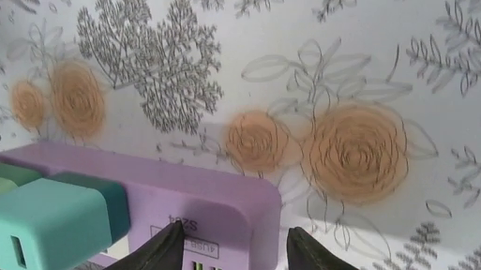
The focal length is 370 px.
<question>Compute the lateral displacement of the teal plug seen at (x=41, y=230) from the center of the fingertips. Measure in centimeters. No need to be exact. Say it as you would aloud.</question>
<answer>left by seven centimetres</answer>
